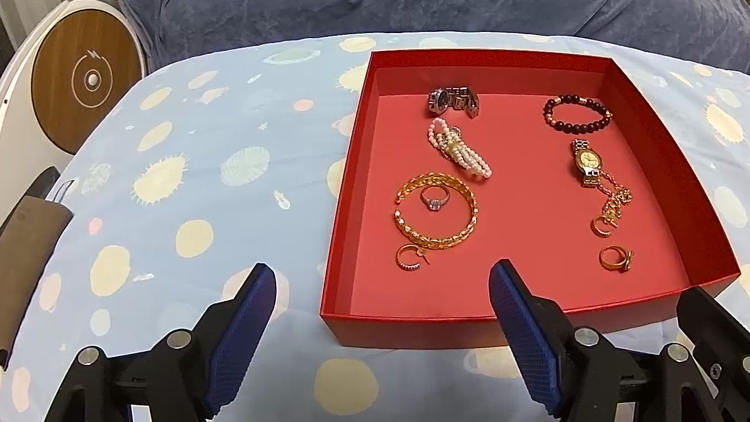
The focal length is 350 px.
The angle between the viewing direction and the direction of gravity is 38°.
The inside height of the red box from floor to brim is 0.044 m.
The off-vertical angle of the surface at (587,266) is 90°.
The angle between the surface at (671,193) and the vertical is 0°.
